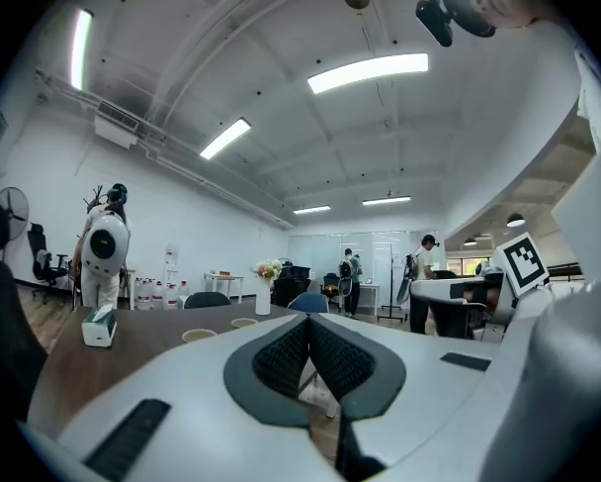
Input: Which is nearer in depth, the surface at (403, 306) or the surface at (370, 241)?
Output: surface at (403, 306)
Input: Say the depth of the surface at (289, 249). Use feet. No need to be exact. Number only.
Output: 19
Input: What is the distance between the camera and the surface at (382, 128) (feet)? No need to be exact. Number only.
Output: 7
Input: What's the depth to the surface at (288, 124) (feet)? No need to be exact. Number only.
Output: 8
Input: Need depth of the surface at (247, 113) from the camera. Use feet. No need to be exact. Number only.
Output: 7
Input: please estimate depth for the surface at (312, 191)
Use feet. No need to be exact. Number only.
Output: 15
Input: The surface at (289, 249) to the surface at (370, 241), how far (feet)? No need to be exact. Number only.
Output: 10
